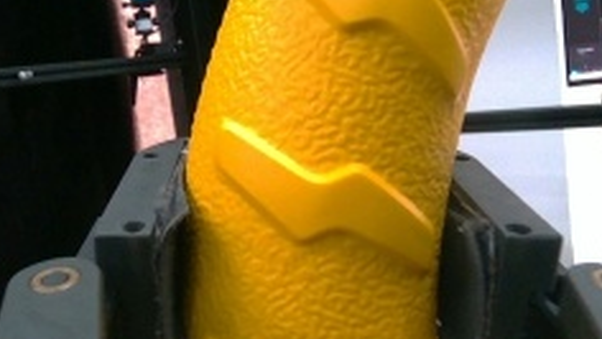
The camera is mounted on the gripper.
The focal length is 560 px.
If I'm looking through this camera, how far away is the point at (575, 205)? roughly 5.2 feet
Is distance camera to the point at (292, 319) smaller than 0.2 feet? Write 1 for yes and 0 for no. 0
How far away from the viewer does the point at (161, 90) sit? roughly 5.0 feet
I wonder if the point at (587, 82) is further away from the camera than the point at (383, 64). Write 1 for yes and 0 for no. 1
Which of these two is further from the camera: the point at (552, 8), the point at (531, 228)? the point at (552, 8)
